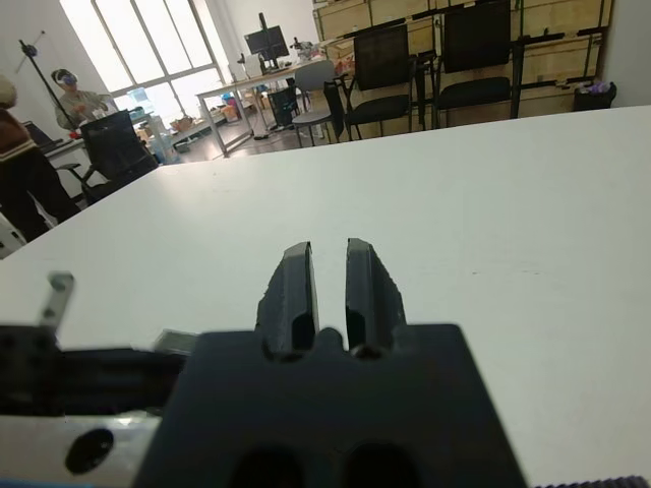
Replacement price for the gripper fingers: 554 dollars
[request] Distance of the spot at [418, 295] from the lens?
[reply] approx. 10.4 inches
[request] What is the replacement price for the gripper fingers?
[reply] The replacement price is 554 dollars.
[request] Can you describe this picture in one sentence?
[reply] A dark two-fingered gripper points across a mostly bare white table, with black chairs, a desk with a screen, large windows and a couple of people in the room beyond.
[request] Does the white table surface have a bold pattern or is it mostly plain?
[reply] It is mostly plain, with just a few faint marks.
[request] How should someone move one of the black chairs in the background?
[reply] Hold it firmly by the backrest or frame and lift it rather than dragging it across the floor.
